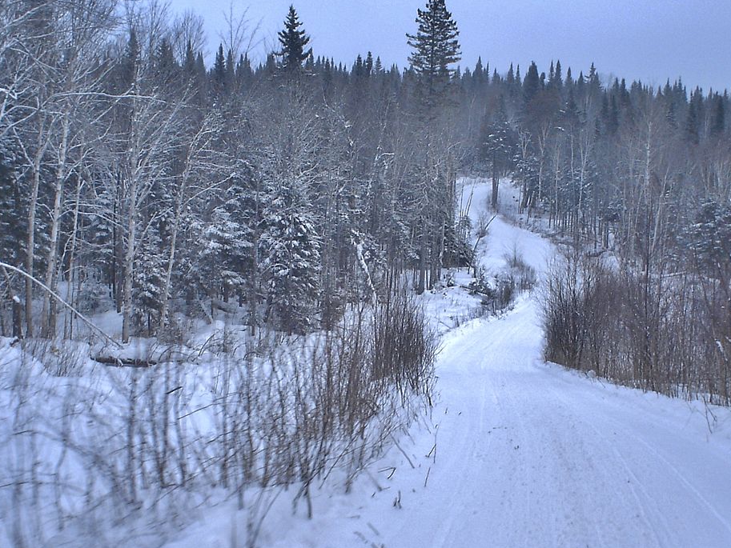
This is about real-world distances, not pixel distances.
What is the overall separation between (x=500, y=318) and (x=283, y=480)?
34.2 m

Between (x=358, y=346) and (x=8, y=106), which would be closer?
(x=358, y=346)

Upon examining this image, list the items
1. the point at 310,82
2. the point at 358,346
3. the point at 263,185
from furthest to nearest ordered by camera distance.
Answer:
the point at 310,82
the point at 263,185
the point at 358,346

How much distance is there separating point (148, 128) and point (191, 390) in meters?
20.7

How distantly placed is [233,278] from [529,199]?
173 ft

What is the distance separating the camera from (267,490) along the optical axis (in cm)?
426

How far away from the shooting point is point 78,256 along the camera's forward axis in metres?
29.4

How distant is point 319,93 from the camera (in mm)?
40707

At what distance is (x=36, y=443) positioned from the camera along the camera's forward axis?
12.5 ft

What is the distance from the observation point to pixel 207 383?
4.94 metres

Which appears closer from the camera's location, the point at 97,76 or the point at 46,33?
the point at 46,33

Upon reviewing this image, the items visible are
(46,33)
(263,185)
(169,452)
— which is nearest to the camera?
(169,452)

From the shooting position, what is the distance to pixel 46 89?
20.2 metres

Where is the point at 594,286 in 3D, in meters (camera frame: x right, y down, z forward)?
(7.35, 0.43, 17.97)

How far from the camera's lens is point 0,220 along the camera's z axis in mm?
27355

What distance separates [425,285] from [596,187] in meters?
31.6

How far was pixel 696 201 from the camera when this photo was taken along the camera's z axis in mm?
35224

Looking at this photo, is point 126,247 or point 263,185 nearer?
point 126,247

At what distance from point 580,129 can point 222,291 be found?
5873 centimetres

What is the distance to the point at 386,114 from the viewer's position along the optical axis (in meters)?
43.0

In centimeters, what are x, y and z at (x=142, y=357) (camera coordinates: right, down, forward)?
(-184, 70, 477)

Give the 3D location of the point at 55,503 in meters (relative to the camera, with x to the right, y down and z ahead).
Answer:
(-1.85, 1.38, 3.38)

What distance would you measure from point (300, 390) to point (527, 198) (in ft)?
239
